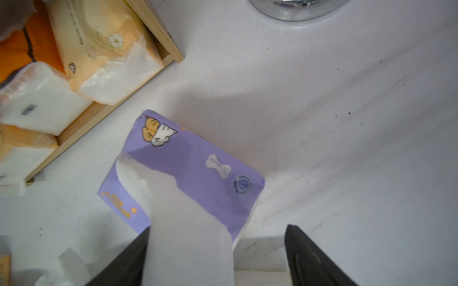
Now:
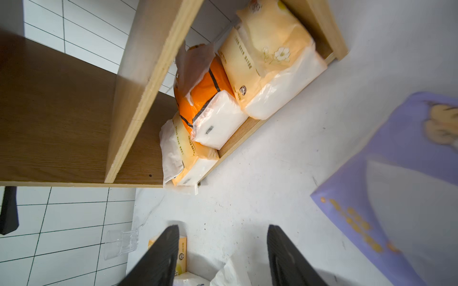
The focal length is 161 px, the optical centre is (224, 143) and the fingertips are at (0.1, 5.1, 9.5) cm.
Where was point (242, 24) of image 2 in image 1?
out of view
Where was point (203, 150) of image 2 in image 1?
[23, 136]
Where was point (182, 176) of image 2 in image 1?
out of view
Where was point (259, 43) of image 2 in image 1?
[92, 19]
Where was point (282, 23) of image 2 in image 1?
[115, 7]
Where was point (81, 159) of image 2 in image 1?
out of view
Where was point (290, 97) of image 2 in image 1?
[135, 86]
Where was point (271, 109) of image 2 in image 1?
[116, 96]
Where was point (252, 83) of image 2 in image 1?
[82, 62]
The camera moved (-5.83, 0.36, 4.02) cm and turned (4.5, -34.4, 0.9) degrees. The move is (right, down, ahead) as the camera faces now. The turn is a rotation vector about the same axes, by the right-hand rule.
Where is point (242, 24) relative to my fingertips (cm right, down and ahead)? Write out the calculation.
In image 1: out of view, so can't triangulate
Depth ≈ 20.6 cm
Right of the camera ≈ 2.3 cm
Down from the camera ≈ -14.2 cm
Offset = (right, down, depth) - fingertips = (2.3, -14.2, 20.6) - (0.1, 5.1, 9.5) = (2.2, -19.3, 11.1) cm
Is that point where the fingertips would close? no
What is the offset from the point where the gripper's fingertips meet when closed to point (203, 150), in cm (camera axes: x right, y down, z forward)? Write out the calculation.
In image 1: (23, 136)
Lens distortion: small
Corrected for the turn = (23, 136) rotated by (-4.5, 34.4, -0.9) degrees = (175, 151)
Parallax in x = 175 - 203 = -28 px
Pixels from centre = 175 - 224 = -49 px
Depth = (focal length · move right - pixels from centre · move ahead) / parallax = (161 · (-5.83) - (-49) · 4.02) / (-28) = (-938.63 - (-196.98)) / (-28) = -741.65 / (-28) = 26.5 cm
Right of the camera = (x - centre x) · depth / focal length = (203 - 224) · 26.5 / 161 = -3.5 cm
Down from the camera = (y - centre y) · depth / focal length = (150 - 143) · 26.5 / 161 = 1.2 cm
Offset = (right, down, depth) - fingertips = (-3.5, 1.2, 26.5) - (0.1, 5.1, 9.5) = (-3.6, -3.9, 17.0) cm
Is that point where the fingertips would close? no
